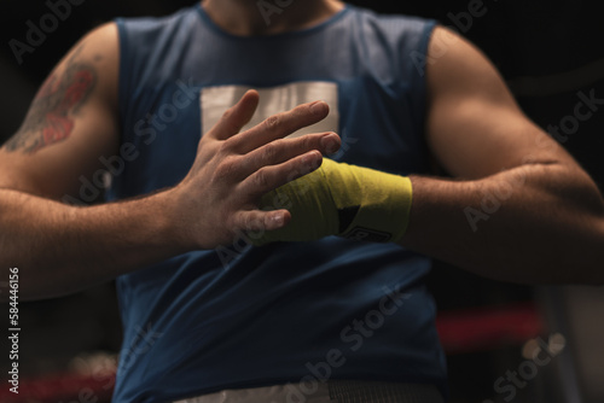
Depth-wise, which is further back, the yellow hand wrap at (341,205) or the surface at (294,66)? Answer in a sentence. The farther one is the surface at (294,66).
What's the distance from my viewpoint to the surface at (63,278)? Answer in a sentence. That's 1072 millimeters.
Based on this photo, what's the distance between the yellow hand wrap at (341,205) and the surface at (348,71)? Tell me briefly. Estimated: 270 millimeters.
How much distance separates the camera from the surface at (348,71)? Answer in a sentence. The camera is 1230 millimeters from the surface at (348,71).
